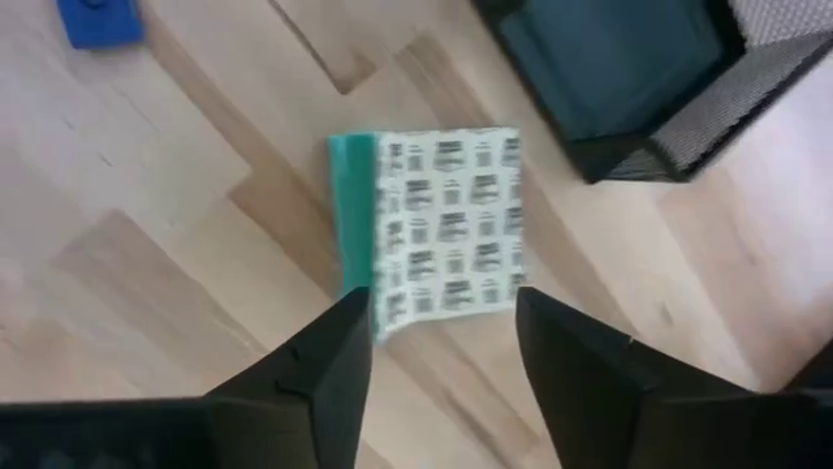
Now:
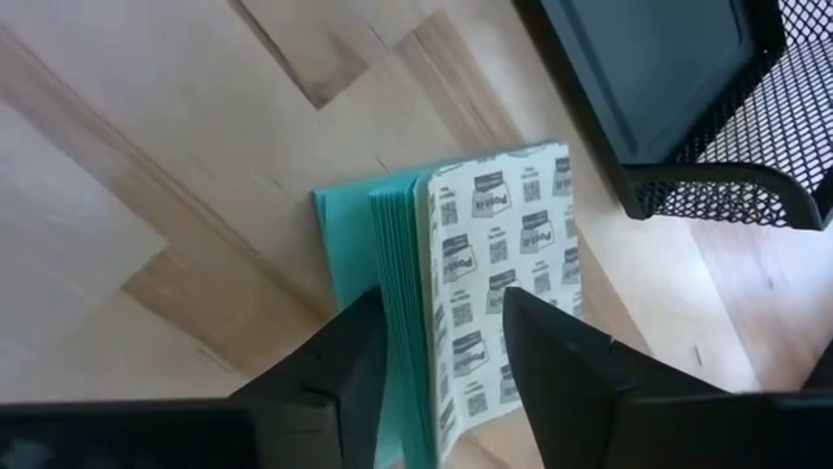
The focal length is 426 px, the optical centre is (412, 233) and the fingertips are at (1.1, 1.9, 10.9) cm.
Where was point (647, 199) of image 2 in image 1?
[601, 168]
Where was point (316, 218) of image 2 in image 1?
[328, 151]
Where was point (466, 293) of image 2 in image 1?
[425, 222]
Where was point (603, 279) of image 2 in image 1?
[566, 235]
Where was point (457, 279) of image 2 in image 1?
[418, 209]
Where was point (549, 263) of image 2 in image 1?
[495, 215]
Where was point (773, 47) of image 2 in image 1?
[738, 47]
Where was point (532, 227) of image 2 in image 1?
[483, 185]
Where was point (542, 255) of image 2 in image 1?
[488, 208]
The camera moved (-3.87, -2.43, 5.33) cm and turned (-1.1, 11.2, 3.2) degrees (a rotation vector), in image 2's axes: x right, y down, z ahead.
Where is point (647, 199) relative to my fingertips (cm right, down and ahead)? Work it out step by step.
Same point in image 1: (601, 168)
Lens distortion: small
Corrected for the turn = (601, 168) rotated by (1.1, -11.2, -3.2) degrees = (505, 156)
Shift in x = 505 − 647 = -142 px
Pixels from centre = 505 − 412 = 93 px
Depth = (focal length × move right − pixels from centre × move ahead) / shift = (426 × (-3.87) − 93 × 5.33) / (-142) = (-1648.62 − 495.69) / (-142) = -2144.31 / (-142) = 15.1 cm
Right of the camera = (x − centre x) × depth / focal length = (647 − 412) × 15.1 / 426 = 8.3 cm
Down from the camera = (y − centre y) × depth / focal length = (199 − 233) × 15.1 / 426 = -1.2 cm
From the fingertips = (right, down, depth) − fingertips = (8.3, -1.2, 15.1) − (1.1, 1.9, 10.9) = (7.2, -3.1, 4.2) cm
Between the fingers? no
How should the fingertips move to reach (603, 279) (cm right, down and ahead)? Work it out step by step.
Same point in image 1: (566, 235)
Lens distortion: small
Corrected for the turn = (566, 235) rotated by (1.1, -11.2, -3.2) degrees = (477, 221)
Shift in x = 477 − 603 = -126 px
Pixels from centre = 477 − 412 = 65 px
Depth = (focal length × move right − pixels from centre × move ahead) / shift = (426 × (-3.87) − 65 × 5.33) / (-126) = (-1648.62 − 346.45) / (-126) = -1995.07 / (-126) = 15.8 cm
Right of the camera = (x − centre x) × depth / focal length = (603 − 412) × 15.8 / 426 = 7.1 cm
Down from the camera = (y − centre y) × depth / focal length = (279 − 233) × 15.8 / 426 = 1.7 cm
From the fingertips = (right, down, depth) − fingertips = (7.1, 1.7, 15.8) − (1.1, 1.9, 10.9) = (6.0, -0.2, 4.9) cm
Between the fingers? no
